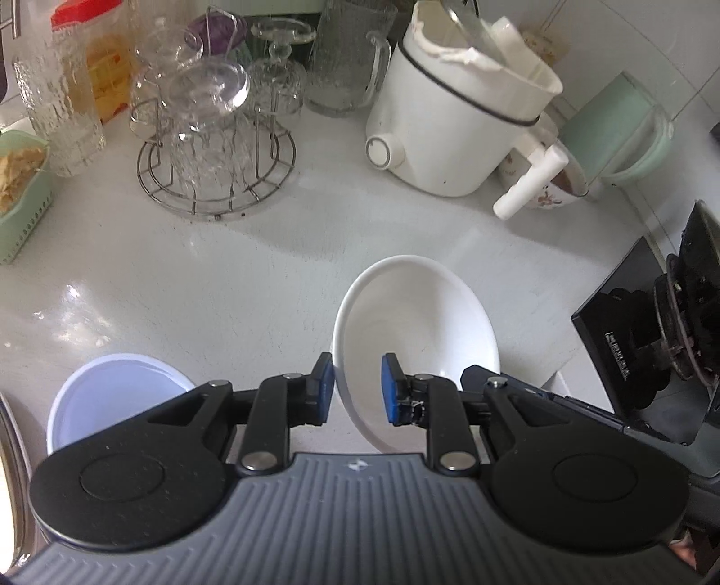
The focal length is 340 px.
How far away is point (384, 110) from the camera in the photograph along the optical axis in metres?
0.33

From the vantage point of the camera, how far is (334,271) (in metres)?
0.30

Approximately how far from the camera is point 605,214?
1.806 ft

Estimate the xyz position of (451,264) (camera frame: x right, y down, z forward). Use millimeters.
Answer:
(98, -22, 348)

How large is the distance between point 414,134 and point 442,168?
2.02 inches

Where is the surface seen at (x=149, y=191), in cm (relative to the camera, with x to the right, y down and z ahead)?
(-20.7, -9.3, 27.8)

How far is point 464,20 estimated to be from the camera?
8.57 inches

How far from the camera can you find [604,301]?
0.41 metres

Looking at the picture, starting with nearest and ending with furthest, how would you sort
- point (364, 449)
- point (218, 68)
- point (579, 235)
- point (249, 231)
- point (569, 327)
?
1. point (218, 68)
2. point (364, 449)
3. point (249, 231)
4. point (569, 327)
5. point (579, 235)

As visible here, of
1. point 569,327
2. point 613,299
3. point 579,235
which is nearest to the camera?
point 569,327

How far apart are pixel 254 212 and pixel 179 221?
0.238 ft

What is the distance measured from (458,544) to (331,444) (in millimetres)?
217

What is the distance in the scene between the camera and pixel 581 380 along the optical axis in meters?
0.34

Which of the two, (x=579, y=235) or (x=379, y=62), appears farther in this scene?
(x=579, y=235)

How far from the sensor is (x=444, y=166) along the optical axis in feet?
1.11

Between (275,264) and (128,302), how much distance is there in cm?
13.5

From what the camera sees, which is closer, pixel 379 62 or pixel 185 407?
pixel 185 407

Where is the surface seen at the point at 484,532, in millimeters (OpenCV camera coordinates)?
(20, 40, 41)

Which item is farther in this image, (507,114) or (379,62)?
(379,62)

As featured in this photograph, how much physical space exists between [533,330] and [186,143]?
389mm

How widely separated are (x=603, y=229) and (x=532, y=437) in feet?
2.12

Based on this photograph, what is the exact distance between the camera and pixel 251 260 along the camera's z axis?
0.930ft

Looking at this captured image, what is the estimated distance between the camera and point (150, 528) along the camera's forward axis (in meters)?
0.04
